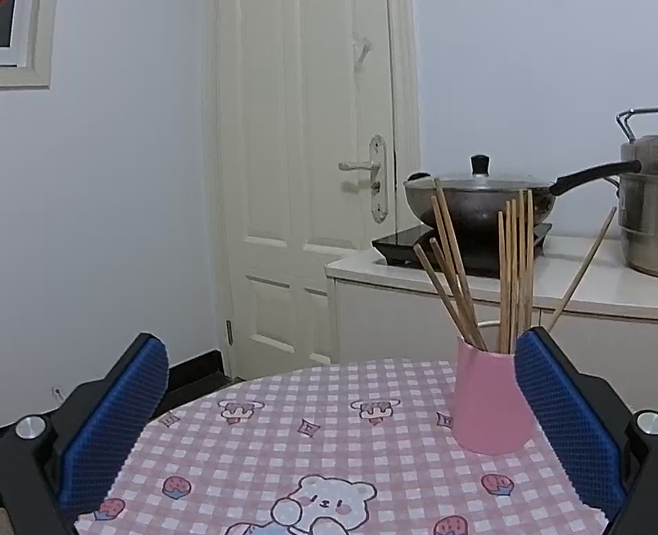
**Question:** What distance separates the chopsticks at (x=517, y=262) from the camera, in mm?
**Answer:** About 414 mm.

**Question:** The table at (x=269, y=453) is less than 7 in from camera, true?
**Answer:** No.

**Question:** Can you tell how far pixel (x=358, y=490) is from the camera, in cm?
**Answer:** About 34.1 cm.

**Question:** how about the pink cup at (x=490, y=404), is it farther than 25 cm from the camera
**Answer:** Yes.

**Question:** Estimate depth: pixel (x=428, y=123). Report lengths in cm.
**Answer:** About 113.8 cm.

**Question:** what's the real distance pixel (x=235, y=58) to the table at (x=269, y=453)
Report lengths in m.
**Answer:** About 1.536 m.

